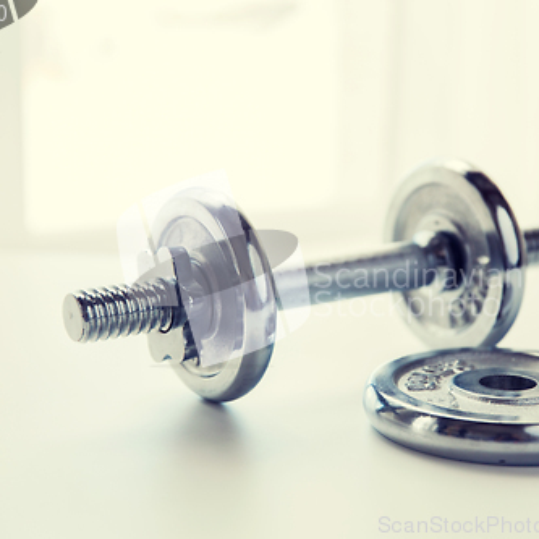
<question>which is nearer, the threaded screw end of bar at 120,311 or the dumbbell handle at 321,285</question>
<answer>threaded screw end of bar</answer>
<question>I need the actual distance from the hole in weight plate at 507,382 to the inner weight plate at 507,405, not the on-screen one. Report lengths in centimeters. Number only.</question>
<answer>5</answer>
<question>Find the distance between the hole in weight plate at 507,382 and the camera. Report lengths in centimeters. Number only.</question>
<answer>69</answer>
